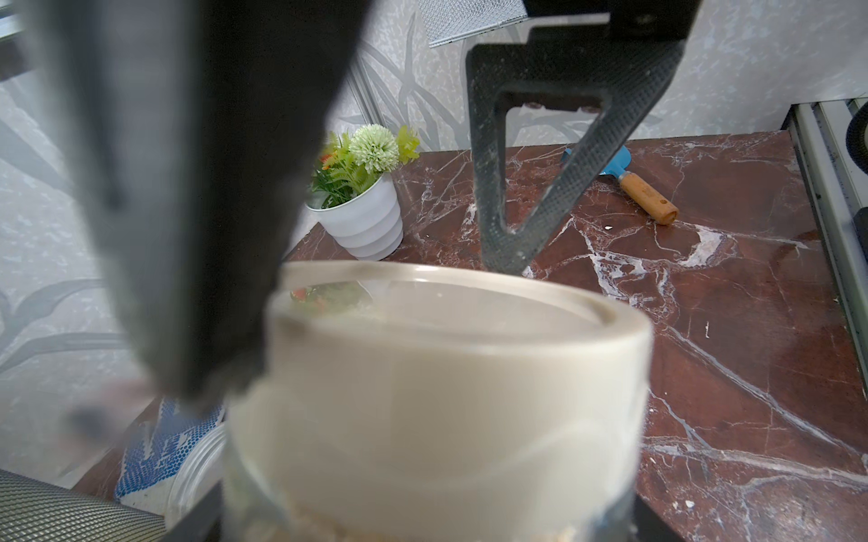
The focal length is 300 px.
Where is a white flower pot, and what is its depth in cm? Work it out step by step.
Pixel: (363, 222)
Edge pixels: (333, 237), (399, 209)
Size in the image = √((399 − 333)² + (237 − 209)²) = 72 px
Actual size ≈ 10.4 cm
Depth = focal length × actual size / size in the image = 300 × 10.4 / 72 = 43.3 cm
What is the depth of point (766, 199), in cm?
34.2
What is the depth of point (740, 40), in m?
0.403
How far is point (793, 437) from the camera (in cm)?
21.3
